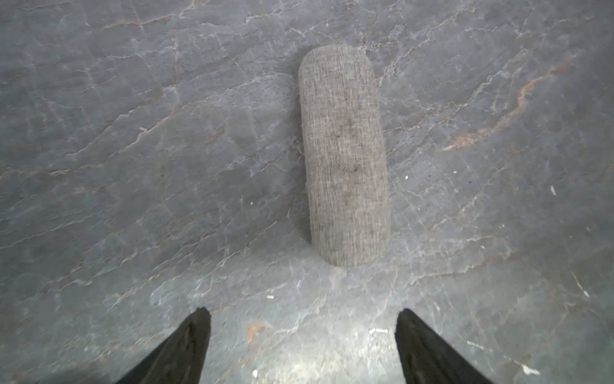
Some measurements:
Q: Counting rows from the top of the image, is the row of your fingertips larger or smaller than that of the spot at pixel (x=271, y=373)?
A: The row number is smaller for the fingertips.
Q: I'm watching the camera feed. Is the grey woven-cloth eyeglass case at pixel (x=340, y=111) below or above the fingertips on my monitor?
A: In the image, the grey woven-cloth eyeglass case at pixel (x=340, y=111) is above the fingertips.
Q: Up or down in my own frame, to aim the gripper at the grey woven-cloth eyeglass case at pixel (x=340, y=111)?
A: The gripper should go up.
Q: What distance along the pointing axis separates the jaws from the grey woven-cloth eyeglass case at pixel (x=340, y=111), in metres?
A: About 0.104 metres along the axis.
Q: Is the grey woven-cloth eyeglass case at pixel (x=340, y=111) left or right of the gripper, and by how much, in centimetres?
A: My estimate is 2.6 centimetres right.
